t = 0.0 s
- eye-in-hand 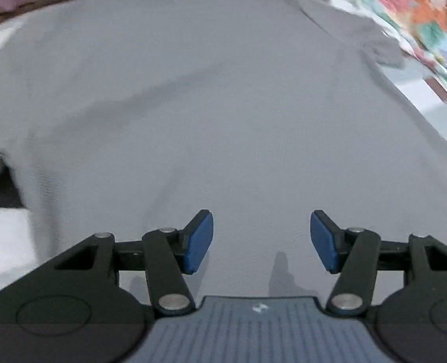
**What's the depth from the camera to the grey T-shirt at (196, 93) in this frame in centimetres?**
30.6 cm

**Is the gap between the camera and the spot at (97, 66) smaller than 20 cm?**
no

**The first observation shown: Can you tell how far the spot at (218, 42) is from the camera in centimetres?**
36.6 cm

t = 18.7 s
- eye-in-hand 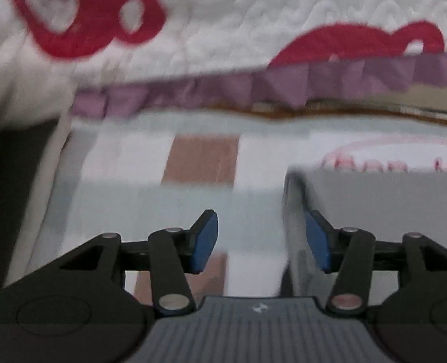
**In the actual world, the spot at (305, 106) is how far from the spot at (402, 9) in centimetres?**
15.7 cm

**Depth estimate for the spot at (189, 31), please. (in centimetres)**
27.9 cm

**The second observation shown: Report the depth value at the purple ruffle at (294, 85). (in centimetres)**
29.6 cm

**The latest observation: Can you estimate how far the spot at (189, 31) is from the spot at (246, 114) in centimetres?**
11.1 cm

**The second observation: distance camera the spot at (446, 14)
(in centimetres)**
19.9 cm

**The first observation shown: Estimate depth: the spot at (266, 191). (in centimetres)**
26.5 cm

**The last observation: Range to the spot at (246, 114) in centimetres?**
32.4 cm

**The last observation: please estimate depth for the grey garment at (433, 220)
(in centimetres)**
21.2 cm

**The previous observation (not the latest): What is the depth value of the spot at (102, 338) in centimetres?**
5.3 cm

